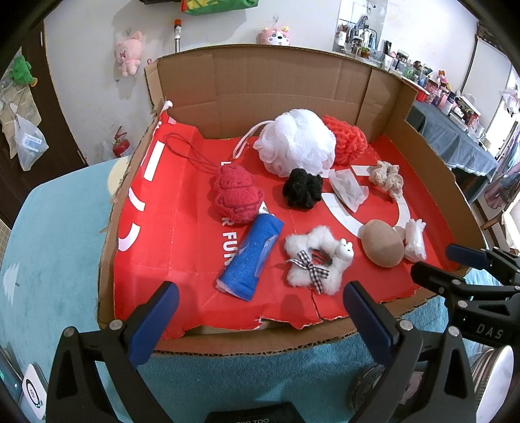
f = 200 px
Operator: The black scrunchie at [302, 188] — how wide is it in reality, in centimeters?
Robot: It measures about 3.9 cm.
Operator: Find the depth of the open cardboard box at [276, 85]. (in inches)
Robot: The depth is 8.2 in.
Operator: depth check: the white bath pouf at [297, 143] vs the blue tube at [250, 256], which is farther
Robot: Looks like the white bath pouf.
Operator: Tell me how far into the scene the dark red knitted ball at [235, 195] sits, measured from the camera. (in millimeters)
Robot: 174 mm, roughly.
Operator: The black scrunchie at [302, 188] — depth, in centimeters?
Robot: Close to 18.2 cm.
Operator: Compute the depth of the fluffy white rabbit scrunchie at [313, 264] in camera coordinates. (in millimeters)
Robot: I'd say 163 mm.
